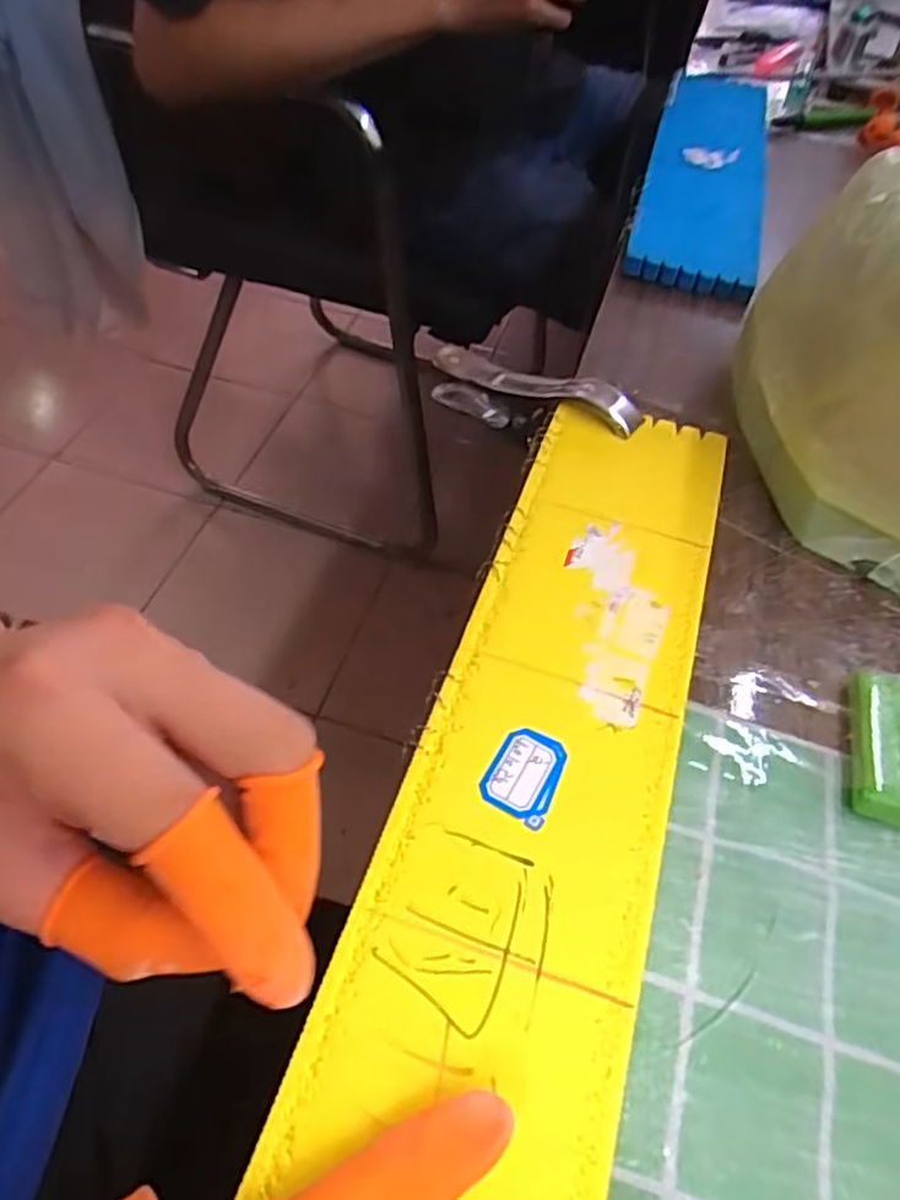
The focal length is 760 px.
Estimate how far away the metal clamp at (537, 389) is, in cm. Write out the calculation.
Endpoints: (437, 351), (643, 418)
Real span ≈ 11.1 cm
Apparent span = √((643 - 437)² + (418 - 351)²) = 217 px
Distance = focal length · real span / apparent span = 760 · 11.1 / 217 = 38.9 cm
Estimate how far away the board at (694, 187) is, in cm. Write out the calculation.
Endpoints: (731, 78), (683, 292)
Real span ≈ 16.4 cm
Apparent span = √((731 - 683)² + (292 - 78)²) = 219 px
Distance = focal length · real span / apparent span = 760 · 16.4 / 219 = 56.9 cm
